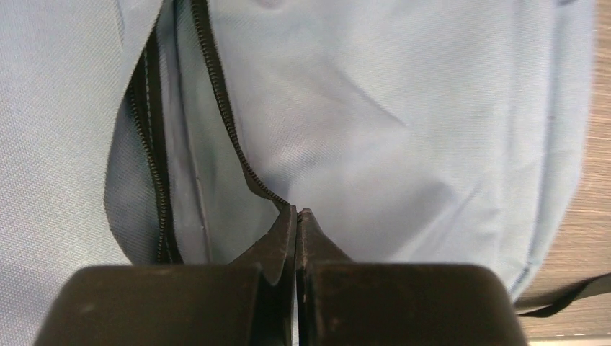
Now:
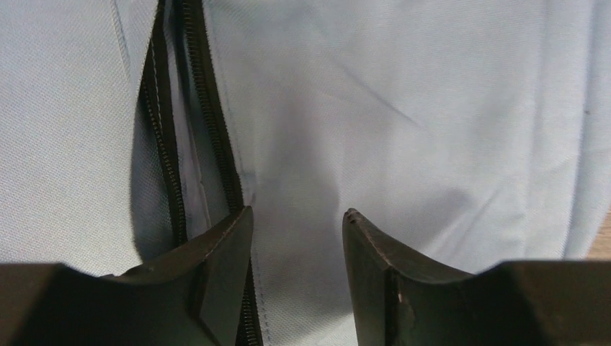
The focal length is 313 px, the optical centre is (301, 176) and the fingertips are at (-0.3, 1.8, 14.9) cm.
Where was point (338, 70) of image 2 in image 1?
[333, 75]
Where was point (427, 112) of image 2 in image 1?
[414, 114]
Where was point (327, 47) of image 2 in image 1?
[325, 55]
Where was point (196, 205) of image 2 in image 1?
[187, 201]
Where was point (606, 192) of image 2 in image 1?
[568, 191]
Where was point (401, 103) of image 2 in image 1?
[391, 106]
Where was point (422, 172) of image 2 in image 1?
[409, 168]
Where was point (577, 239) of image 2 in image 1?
[543, 234]
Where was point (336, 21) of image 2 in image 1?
[332, 32]
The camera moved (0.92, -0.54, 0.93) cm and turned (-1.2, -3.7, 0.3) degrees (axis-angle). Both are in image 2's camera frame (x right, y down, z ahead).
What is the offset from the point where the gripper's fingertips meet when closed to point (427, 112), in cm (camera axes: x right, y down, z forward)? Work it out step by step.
Same point in image 1: (414, 114)
Lens distortion: small
With the camera's turn undone = (414, 114) rotated by (1.2, 3.7, -0.3) degrees = (438, 105)
Parallax in x = 438 - 427 = 11 px
Pixels from centre = 438 - 301 = 137 px
Depth = (focal length * move right - pixels from centre * move ahead) / parallax = (313 * 0.92 - 137 * 0.93) / 11 = (287.96 - 127.41) / 11 = 160.55 / 11 = 14.6 cm
Right of the camera = (x - centre x) * depth / focal length = (427 - 301) * 14.6 / 313 = 5.9 cm
Down from the camera = (y - centre y) * depth / focal length = (112 - 176) * 14.6 / 313 = -3.0 cm
From the fingertips = (right, down, depth) - fingertips = (5.9, -3.0, 14.6) - (-0.3, 1.8, 14.9) = (6.2, -4.8, -0.3) cm
If I closed now, would that point be between the fingertips? no
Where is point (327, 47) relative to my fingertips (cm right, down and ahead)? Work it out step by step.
Same point in image 1: (325, 55)
Lens distortion: small
With the camera's turn undone = (325, 55) rotated by (1.2, 3.7, -0.3) degrees = (345, 46)
Parallax in x = 345 - 327 = 18 px
Pixels from centre = 345 - 301 = 44 px
Depth = (focal length * move right - pixels from centre * move ahead) / parallax = (313 * 0.92 - 44 * 0.93) / 18 = (287.96 - 40.92) / 18 = 247.04 / 18 = 13.7 cm
Right of the camera = (x - centre x) * depth / focal length = (327 - 301) * 13.7 / 313 = 1.1 cm
Down from the camera = (y - centre y) * depth / focal length = (47 - 176) * 13.7 / 313 = -5.6 cm
From the fingertips = (right, down, depth) - fingertips = (1.1, -5.6, 13.7) - (-0.3, 1.8, 14.9) = (1.4, -7.4, -1.2) cm
If I closed now, would that point be between the fingertips? no
